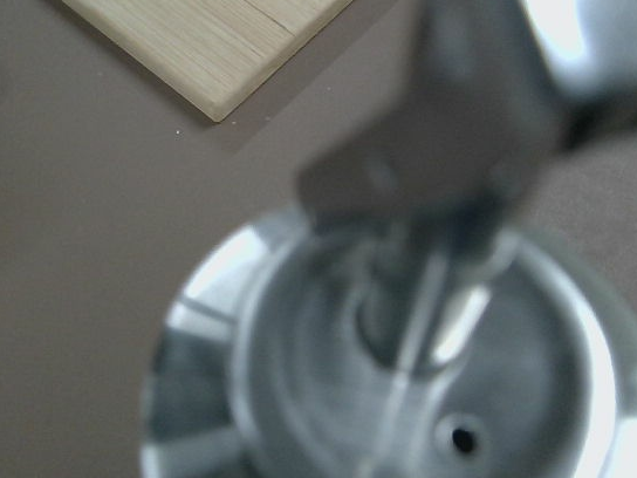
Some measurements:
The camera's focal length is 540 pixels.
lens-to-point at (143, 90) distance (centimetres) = 29.7
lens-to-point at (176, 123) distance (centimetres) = 29.1
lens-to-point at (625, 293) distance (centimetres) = 27.3
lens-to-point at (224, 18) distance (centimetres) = 29.8
